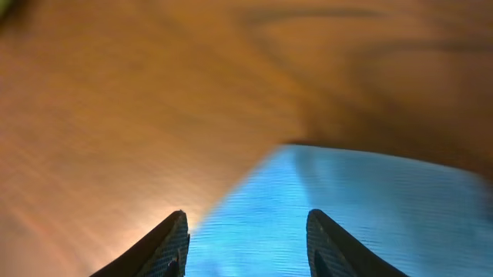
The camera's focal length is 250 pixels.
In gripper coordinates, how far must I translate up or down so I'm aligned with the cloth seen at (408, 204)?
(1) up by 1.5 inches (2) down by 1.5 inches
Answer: 2
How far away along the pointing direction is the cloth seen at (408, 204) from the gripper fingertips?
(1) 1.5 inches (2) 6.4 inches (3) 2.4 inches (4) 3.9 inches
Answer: 3
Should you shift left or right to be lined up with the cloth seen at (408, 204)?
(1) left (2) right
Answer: 2
